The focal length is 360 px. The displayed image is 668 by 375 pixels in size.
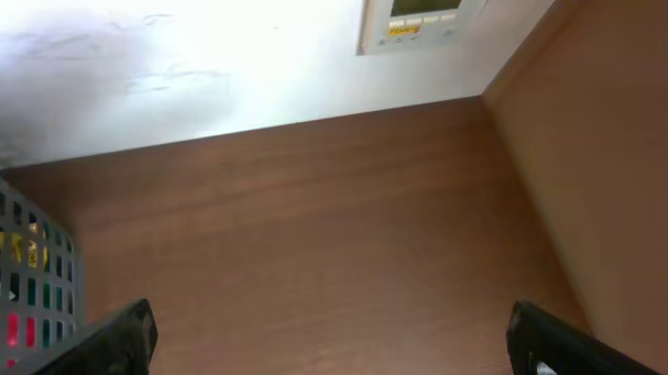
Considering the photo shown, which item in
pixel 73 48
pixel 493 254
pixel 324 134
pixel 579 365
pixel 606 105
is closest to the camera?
pixel 579 365

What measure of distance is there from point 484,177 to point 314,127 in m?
0.270

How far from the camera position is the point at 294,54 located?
16.73 inches

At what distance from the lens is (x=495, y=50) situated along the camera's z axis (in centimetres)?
50.6

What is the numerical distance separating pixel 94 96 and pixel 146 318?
1.372 feet

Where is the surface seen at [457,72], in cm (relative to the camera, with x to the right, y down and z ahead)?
(18.4, -17.2, 53.1)

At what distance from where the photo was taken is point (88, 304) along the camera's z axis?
43.0cm

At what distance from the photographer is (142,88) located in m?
0.417

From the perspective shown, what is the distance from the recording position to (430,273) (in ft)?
1.551

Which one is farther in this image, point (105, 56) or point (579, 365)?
point (105, 56)

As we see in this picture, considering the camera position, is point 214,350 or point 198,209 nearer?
point 214,350

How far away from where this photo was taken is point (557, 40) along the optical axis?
17.97 inches

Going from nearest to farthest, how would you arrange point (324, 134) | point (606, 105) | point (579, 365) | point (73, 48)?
point (579, 365) → point (73, 48) → point (606, 105) → point (324, 134)

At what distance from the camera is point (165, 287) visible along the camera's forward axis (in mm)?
443

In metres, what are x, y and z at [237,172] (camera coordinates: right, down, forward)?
(-0.140, -0.022, 0.515)

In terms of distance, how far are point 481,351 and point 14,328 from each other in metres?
0.477

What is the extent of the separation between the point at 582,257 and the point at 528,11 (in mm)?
326

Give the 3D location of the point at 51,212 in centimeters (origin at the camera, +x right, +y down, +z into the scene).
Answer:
(-38.0, 3.4, 47.3)

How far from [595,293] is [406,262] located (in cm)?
24.1

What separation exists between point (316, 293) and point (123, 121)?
13.17 inches

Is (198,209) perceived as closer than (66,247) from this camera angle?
No

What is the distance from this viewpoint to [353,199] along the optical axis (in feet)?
1.669

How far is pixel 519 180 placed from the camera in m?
0.539
